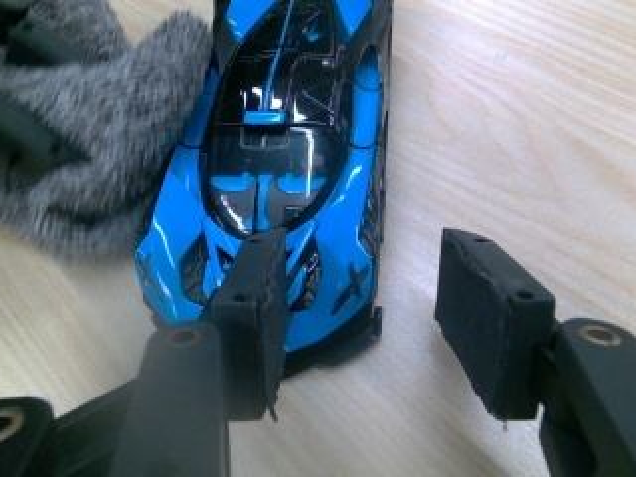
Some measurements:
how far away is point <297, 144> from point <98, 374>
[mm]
89 mm
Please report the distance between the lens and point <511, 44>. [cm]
16.8 cm
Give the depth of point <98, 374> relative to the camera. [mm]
127 mm
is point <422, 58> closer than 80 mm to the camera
No
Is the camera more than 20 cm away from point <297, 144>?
No
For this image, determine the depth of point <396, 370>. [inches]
4.6 in
